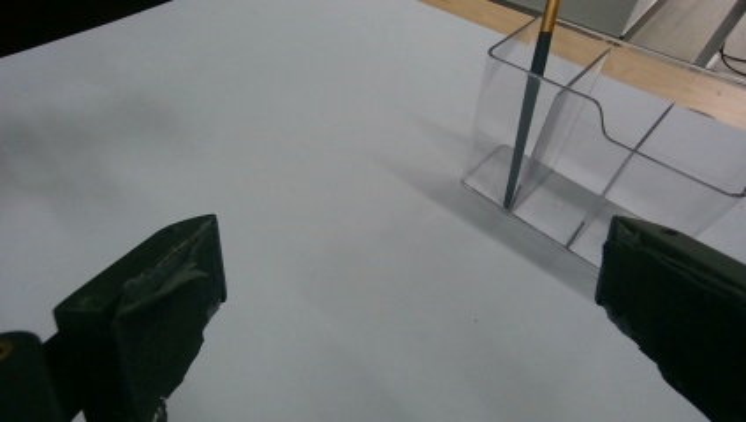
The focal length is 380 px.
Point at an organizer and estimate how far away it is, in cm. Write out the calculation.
Position in the image: (620, 101)
Opposite edges: (573, 250), (642, 50)
Span in pixels = √((642 − 573)² + (250 − 50)²) = 212 px
Actual span ≈ 11.8 cm
Depth = focal length × actual span / span in pixels = 380 × 11.8 / 212 = 21.2 cm
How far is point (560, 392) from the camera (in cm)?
19.2
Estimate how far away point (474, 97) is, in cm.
34.2
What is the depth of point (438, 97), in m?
0.34
